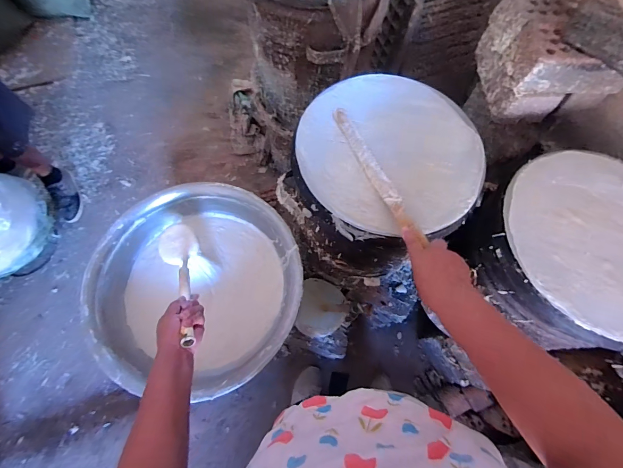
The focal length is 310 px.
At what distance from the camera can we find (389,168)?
586 mm

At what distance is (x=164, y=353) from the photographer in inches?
20.48

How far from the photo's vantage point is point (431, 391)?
1.252 metres

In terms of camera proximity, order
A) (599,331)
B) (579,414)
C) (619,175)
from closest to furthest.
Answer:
(579,414), (599,331), (619,175)

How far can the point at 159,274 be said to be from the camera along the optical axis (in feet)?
2.949

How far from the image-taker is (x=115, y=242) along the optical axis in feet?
2.619

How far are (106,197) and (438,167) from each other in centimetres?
158.3

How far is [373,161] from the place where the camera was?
0.593m

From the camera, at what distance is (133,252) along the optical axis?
0.843 meters

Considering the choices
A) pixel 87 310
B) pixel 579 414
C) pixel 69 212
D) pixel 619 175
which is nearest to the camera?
pixel 579 414

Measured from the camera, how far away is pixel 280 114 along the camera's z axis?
3.397 ft

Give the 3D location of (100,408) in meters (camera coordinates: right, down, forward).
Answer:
(-0.844, 0.697, 1.249)

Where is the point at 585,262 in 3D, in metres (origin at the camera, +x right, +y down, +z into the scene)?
(0.483, 0.051, 0.550)

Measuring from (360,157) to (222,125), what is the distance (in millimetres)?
1304

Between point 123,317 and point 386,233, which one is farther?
point 123,317

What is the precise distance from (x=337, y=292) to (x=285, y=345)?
40.7 centimetres

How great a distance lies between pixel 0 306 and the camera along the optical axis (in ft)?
4.627

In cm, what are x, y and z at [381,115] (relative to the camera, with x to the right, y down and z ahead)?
(14.1, -23.8, 62.4)

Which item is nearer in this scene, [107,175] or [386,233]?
[386,233]

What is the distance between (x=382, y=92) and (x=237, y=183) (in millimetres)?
1051

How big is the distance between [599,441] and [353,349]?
103.7 cm

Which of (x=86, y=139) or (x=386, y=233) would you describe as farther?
(x=86, y=139)

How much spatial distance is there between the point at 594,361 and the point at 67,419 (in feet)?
5.808
